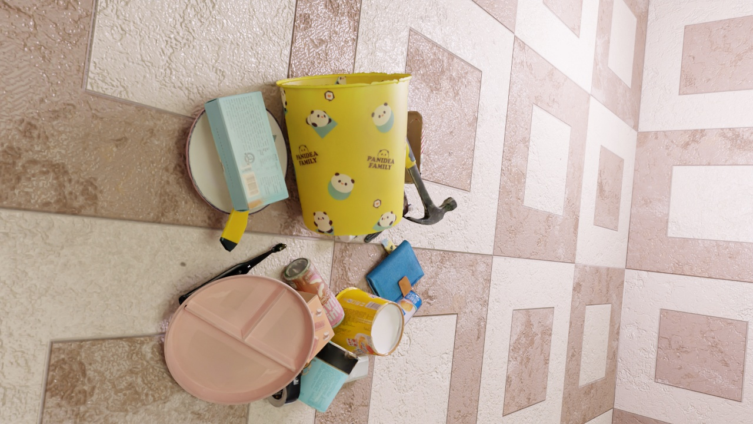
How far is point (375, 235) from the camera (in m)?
1.12
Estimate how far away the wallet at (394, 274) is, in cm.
120.6
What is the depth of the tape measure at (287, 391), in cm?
96.2
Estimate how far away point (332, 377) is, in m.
0.96
